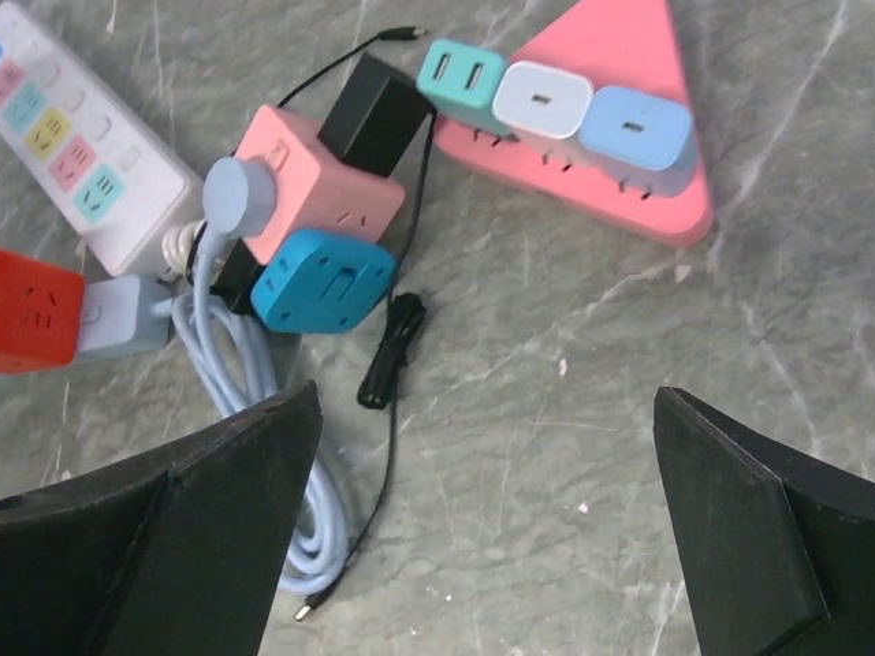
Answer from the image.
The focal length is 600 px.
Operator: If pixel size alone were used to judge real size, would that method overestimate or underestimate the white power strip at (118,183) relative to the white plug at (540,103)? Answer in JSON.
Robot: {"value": "underestimate"}
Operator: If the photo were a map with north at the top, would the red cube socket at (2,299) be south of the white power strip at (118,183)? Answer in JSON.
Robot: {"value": "yes"}
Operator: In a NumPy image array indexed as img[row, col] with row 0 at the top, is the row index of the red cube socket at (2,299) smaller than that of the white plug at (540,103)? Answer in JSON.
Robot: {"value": "no"}
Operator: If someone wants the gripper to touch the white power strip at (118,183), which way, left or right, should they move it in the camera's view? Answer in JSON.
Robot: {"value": "left"}
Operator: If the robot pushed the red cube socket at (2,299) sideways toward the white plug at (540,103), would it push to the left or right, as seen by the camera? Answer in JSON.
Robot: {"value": "right"}
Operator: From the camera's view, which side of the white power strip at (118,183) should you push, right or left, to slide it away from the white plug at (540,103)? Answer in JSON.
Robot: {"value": "right"}
